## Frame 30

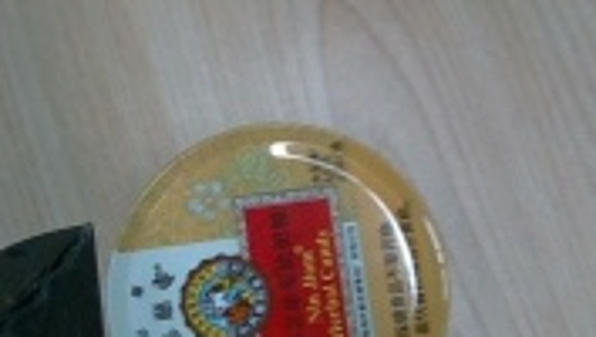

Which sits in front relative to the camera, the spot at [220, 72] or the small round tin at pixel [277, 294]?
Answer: small round tin at pixel [277, 294]
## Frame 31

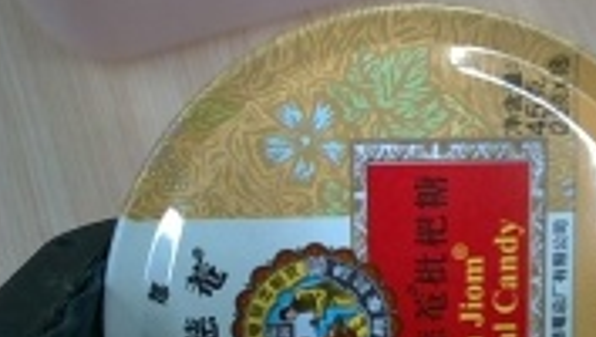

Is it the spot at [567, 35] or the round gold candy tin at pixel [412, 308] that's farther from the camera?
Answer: spot at [567, 35]
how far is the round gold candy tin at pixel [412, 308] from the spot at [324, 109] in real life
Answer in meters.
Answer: 0.023
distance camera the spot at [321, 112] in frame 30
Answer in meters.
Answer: 0.180
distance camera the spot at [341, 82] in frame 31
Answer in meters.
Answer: 0.079
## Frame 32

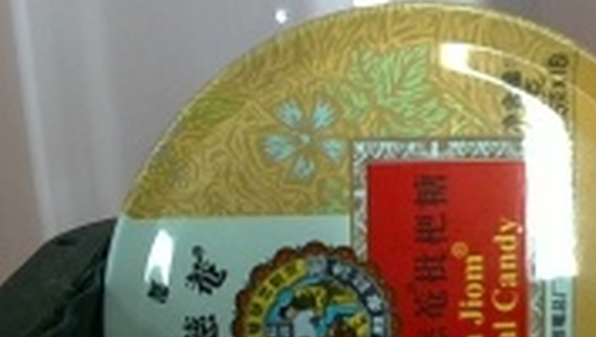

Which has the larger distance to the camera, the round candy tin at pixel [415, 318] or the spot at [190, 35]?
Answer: spot at [190, 35]
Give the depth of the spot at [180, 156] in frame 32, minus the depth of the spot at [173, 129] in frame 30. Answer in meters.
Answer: -0.095
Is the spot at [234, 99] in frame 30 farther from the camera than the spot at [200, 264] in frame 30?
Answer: Yes.
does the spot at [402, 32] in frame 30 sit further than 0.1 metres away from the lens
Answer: Yes.
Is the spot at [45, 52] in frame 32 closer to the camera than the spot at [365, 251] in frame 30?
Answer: No.
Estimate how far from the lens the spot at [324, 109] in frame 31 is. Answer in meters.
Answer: 0.079
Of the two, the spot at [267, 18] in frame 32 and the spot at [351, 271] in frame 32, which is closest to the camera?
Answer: spot at [351, 271] in frame 32
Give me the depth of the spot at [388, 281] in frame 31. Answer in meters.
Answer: 0.078
